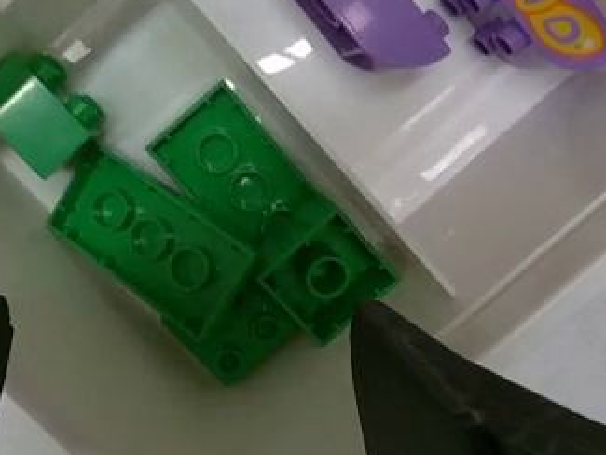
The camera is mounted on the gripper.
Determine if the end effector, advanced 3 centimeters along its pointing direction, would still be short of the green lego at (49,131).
Yes
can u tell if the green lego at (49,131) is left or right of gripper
Left
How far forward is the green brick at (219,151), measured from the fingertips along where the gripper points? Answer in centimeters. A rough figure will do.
8 centimeters
